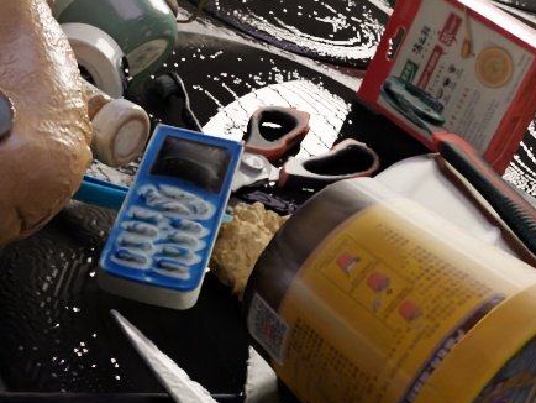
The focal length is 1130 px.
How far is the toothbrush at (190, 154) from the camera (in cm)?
71.4
